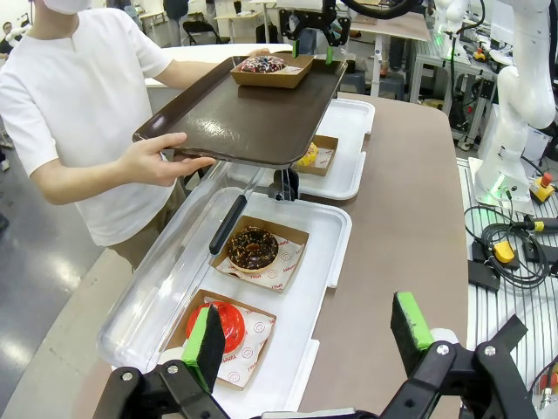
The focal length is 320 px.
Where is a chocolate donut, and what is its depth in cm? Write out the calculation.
Location: (253, 248)
Opposite edges: (230, 260), (275, 238)
Apparent span = sqrt((275 - 230)^2 + (260 - 238)^2) = 50 px
Real span ≈ 9.2 cm
Depth = focal length * real span / apparent span = 320 * 9.2 / 50 = 58.9 cm
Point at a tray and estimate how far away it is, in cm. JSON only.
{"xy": [233, 122], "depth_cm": 50.5}
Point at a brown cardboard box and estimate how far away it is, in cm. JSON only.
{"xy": [316, 170], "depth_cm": 71.5}
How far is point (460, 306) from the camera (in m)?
0.487
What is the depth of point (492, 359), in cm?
7.9
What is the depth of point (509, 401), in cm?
6.0
